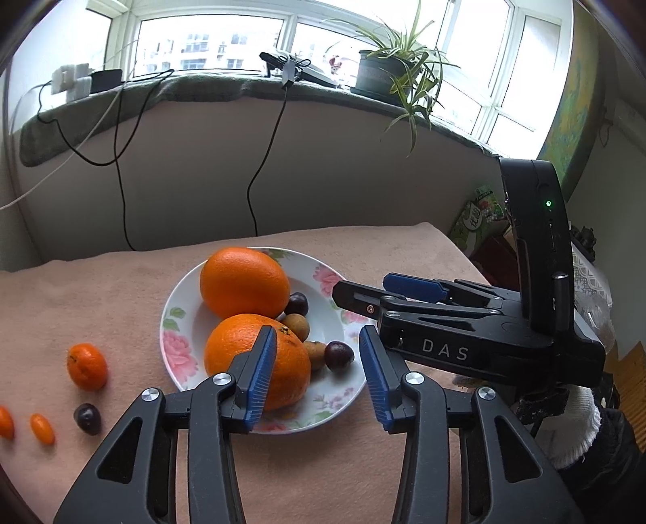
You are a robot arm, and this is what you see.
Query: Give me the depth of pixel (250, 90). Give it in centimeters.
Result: 28.6
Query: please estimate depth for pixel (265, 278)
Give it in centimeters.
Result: 18.6
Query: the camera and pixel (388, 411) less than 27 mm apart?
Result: no
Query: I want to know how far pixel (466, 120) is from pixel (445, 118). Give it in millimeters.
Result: 246
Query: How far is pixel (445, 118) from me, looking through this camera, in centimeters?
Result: 134.9
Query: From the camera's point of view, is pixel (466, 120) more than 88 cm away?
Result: yes
